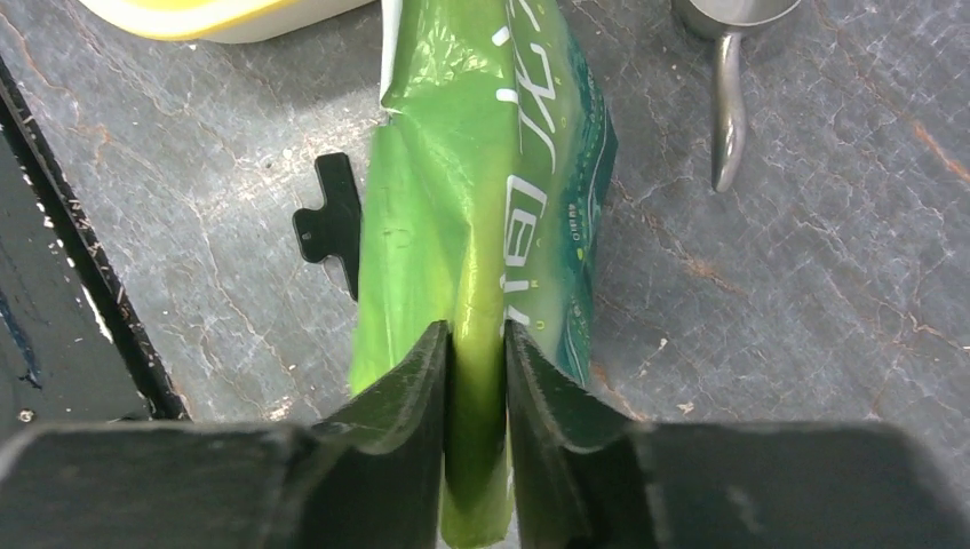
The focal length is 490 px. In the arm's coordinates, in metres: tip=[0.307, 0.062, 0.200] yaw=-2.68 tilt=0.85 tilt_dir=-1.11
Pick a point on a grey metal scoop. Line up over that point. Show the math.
Grey metal scoop: pixel (715, 28)
Going straight down, the gripper lands at: (476, 333)
Offset right in the image ≈ 0.145 m
Offset up in the image ≈ 0.163 m
Image right, in the arm's axes = (cos(yaw), sin(yaw)) = (cos(-2.68), sin(-2.68)) = (-0.895, -0.445)
Image up, in the arm's axes = (-sin(yaw), cos(yaw)) = (0.445, -0.895)
Move = offset right × image right + offset up × image up = 0.145 × (-0.895, -0.445) + 0.163 × (0.445, -0.895) = (-0.057, -0.210) m
New position = tip + move = (0.307, 0.062) + (-0.057, -0.210) = (0.250, -0.148) m
Distance to move = √((-0.057)² + (-0.210)²) = 0.218 m
Already lined up (within 0.02 m)? 0.218 ≥ 0.02, so no
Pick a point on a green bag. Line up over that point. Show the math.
Green bag: pixel (493, 149)
Going straight down, the gripper lands at: (476, 333)
Offset right in the image ≈ 0.005 m
Offset up in the image ≈ 0.051 m
Image right, in the arm's axes = (cos(yaw), sin(yaw)) = (cos(-2.68), sin(-2.68)) = (-0.895, -0.445)
Image up, in the arm's axes = (-sin(yaw), cos(yaw)) = (0.445, -0.895)
Move = offset right × image right + offset up × image up = 0.005 × (-0.895, -0.445) + 0.051 × (0.445, -0.895) = (0.018, -0.048) m
New position = tip + move = (0.307, 0.062) + (0.018, -0.048) = (0.325, 0.014) m
Distance to move = √(0.018² + (-0.048)²) = 0.051 m
Already lined up (within 0.02 m)? 0.051 ≥ 0.02, so no
